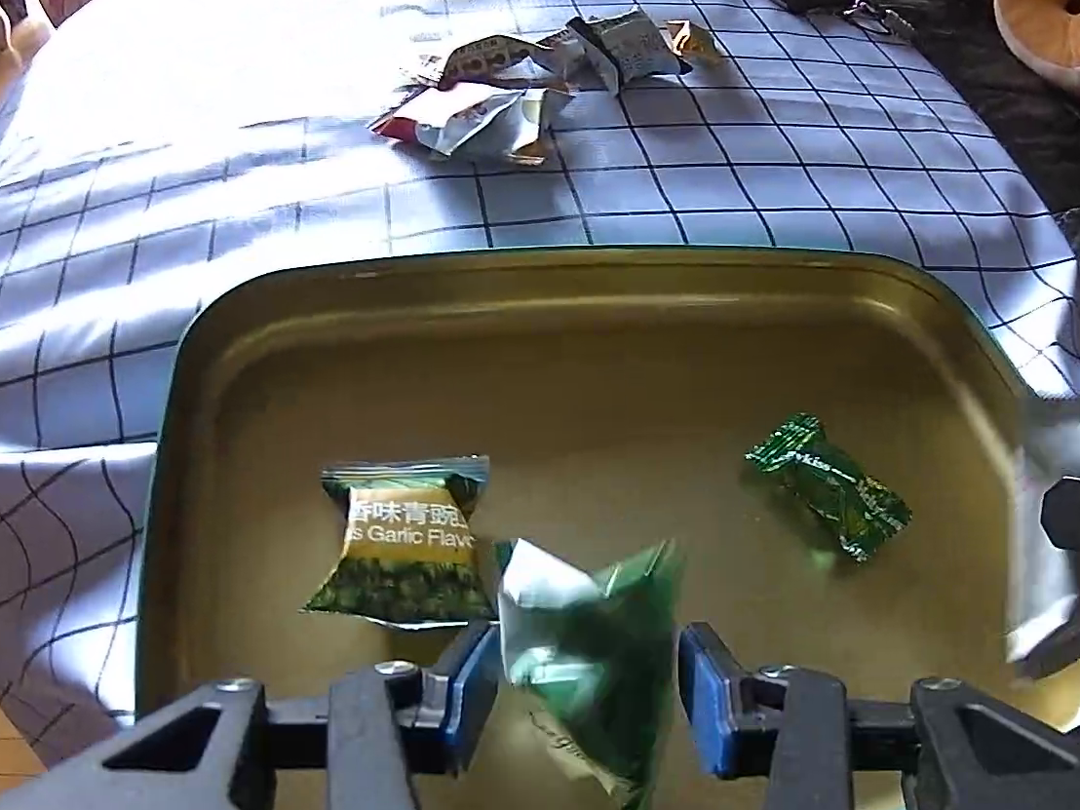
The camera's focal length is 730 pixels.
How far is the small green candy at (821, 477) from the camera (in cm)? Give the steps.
Real size ≈ 5.5 cm
Opposite edges: (773, 430), (886, 539)
Size in the image = sqrt((886 - 773)^2 + (539 - 430)^2) = 157 px
Distance from the camera = focal length * real size / size in the image = 730 * 5.5 / 157 = 25.6 cm
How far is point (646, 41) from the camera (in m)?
0.348
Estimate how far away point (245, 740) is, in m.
0.075
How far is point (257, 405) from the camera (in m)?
0.238
